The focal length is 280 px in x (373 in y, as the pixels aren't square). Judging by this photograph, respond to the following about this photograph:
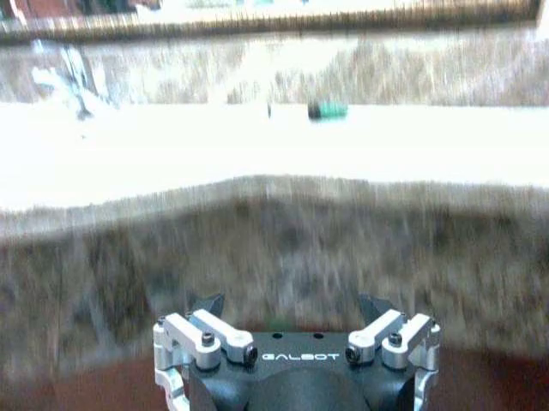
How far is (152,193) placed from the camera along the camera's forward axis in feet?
1.040
